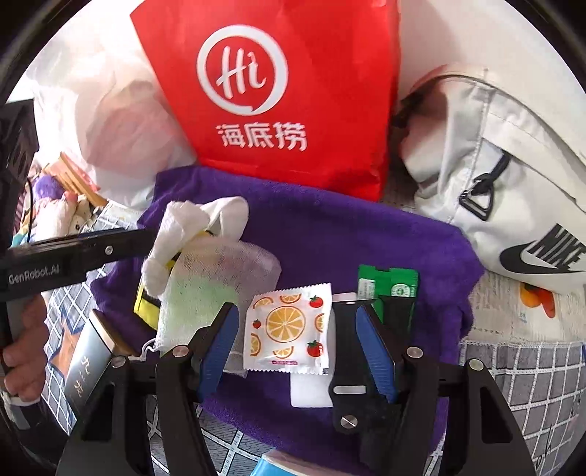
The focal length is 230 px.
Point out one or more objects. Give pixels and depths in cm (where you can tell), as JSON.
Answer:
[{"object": "towel", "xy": [348, 238], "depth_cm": 21.2}, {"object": "book", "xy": [87, 366]}, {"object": "grey Nike bag", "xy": [513, 182]}, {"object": "orange-print sachet", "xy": [288, 325], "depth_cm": 15.0}, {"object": "green packet", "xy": [388, 286], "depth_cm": 18.4}]

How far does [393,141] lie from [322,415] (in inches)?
9.82

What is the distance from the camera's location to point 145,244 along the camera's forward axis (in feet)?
0.444

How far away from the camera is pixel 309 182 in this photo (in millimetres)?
213

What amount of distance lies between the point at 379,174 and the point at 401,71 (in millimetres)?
136

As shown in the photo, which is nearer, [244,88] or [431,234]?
[244,88]

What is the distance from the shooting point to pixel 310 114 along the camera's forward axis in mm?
151

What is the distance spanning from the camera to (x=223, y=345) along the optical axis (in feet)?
0.295

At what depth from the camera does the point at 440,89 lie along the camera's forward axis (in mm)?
119

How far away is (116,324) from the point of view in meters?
0.154

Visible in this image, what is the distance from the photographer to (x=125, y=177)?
22.1 centimetres

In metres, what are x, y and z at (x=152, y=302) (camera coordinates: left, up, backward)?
(0.135, -0.050, -0.174)

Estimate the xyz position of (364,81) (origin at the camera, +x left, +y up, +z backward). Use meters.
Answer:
(-0.045, 0.112, -0.115)

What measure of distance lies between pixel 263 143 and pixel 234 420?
22.8 cm

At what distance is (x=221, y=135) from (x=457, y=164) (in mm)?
226

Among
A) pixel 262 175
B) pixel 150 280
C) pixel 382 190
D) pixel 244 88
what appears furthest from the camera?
pixel 262 175

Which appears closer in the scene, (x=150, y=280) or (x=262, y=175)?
(x=150, y=280)

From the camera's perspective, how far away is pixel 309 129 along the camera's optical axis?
0.164 m
